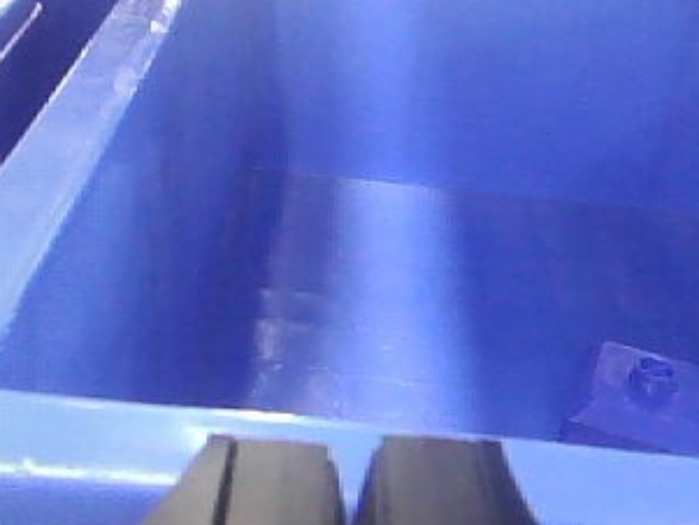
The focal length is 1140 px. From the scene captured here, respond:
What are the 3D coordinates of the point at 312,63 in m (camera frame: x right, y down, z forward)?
(-0.020, -0.103, 0.596)

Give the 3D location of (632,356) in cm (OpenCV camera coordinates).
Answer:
(11.3, 3.8, 46.3)

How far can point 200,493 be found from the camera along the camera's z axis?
0.341 ft

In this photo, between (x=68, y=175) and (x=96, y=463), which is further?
(x=68, y=175)

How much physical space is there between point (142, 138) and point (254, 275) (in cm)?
24.8

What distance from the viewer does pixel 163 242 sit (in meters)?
0.332

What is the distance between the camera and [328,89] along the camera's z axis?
60.3 cm

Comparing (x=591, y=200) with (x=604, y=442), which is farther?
(x=591, y=200)

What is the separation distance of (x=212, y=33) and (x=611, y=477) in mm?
282

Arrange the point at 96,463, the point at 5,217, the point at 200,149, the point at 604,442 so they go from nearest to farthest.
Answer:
the point at 96,463 → the point at 5,217 → the point at 200,149 → the point at 604,442

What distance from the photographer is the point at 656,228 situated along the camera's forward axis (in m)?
0.610

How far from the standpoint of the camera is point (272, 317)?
0.499 m

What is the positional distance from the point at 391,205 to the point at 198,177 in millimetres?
222

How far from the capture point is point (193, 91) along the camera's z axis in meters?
0.367

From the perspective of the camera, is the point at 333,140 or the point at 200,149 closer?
the point at 200,149

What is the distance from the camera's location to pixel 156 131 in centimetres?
30.2

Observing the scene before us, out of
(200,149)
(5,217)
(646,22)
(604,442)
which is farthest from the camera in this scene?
(646,22)

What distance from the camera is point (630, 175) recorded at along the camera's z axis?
622 millimetres

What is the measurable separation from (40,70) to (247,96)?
0.133m

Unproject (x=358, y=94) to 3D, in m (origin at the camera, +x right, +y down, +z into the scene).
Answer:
(0.005, -0.089, 0.604)

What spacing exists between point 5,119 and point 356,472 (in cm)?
24.3

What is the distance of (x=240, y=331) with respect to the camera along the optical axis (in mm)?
485

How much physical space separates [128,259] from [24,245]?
7.8 centimetres
